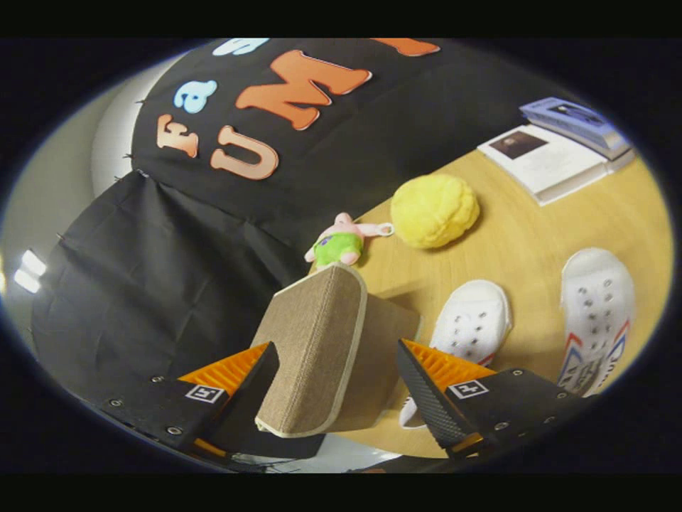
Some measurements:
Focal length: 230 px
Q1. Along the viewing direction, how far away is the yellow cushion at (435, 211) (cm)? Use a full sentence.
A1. Seen from the camera, the yellow cushion at (435, 211) lies at a depth of 32.6 centimeters.

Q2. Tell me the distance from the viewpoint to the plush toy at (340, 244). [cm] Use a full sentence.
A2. The camera sees the plush toy at (340, 244) at a depth of 54.7 centimeters.

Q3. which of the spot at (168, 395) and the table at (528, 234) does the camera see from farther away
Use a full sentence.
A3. Out of the spot at (168, 395) and the table at (528, 234), the one further from the camera is the table at (528, 234).

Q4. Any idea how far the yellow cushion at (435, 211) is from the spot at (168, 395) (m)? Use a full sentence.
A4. The distance from the yellow cushion at (435, 211) to the spot at (168, 395) is 0.373 meters.

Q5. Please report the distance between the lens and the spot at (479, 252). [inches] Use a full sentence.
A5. From the lens, the spot at (479, 252) is about 12.3 inches away.

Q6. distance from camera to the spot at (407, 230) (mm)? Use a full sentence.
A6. Along the camera's viewing axis, the spot at (407, 230) is 367 millimeters out.

